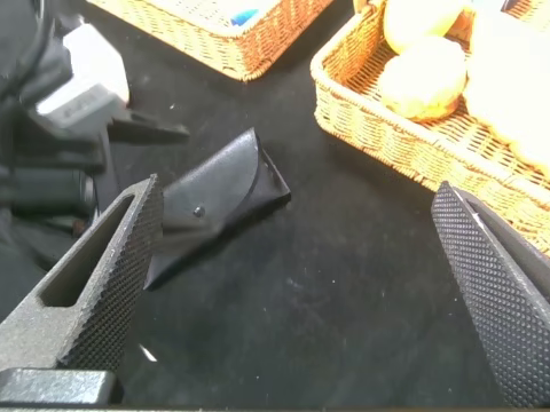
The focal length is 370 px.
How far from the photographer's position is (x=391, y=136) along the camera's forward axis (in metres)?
0.31

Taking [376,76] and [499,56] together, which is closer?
[499,56]

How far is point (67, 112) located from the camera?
0.20 meters

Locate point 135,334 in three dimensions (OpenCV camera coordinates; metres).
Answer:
(-0.119, 0.110, 0.315)

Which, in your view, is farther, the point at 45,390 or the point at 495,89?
the point at 495,89

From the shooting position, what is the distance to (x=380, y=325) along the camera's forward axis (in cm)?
29.3

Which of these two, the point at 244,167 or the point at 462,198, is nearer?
the point at 462,198

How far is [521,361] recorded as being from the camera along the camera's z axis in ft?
0.27

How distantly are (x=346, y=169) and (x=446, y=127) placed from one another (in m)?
0.10

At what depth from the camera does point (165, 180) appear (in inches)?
15.02

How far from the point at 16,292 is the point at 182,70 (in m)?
0.30

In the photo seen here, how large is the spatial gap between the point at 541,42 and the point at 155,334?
15.74 inches

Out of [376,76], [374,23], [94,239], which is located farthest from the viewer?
[376,76]

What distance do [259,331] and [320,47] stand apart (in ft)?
1.03

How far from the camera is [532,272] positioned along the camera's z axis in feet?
0.30

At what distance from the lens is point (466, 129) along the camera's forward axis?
35.0 centimetres

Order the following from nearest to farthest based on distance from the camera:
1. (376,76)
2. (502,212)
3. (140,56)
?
(502,212)
(376,76)
(140,56)

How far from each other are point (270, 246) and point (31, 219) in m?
0.18

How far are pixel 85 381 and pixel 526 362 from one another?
8.9 cm

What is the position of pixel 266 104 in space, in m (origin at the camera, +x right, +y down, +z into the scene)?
(-0.009, -0.110, 0.405)

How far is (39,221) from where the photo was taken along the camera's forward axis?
23.9 cm

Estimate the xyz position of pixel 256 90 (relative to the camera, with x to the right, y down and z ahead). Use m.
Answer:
(-0.021, -0.128, 0.416)

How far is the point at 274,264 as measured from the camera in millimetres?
326
